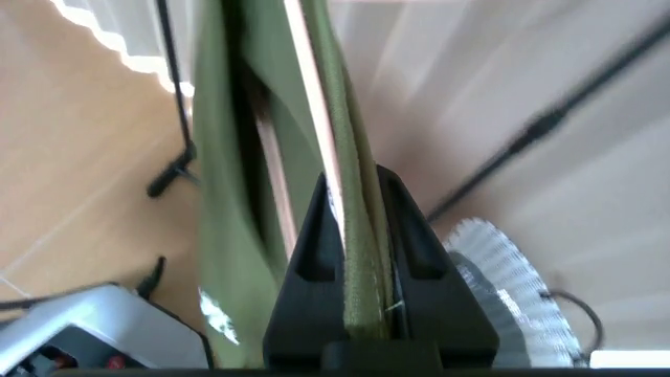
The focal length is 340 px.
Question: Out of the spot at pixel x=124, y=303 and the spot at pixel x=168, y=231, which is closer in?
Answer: The spot at pixel x=124, y=303.

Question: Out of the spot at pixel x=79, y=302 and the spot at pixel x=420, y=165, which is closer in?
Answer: The spot at pixel x=79, y=302.

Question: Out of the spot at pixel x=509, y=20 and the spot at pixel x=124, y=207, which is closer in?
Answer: The spot at pixel x=509, y=20.

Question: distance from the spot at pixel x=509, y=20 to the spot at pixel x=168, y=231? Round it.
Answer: Around 106 cm.

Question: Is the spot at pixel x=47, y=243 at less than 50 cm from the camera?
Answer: No.

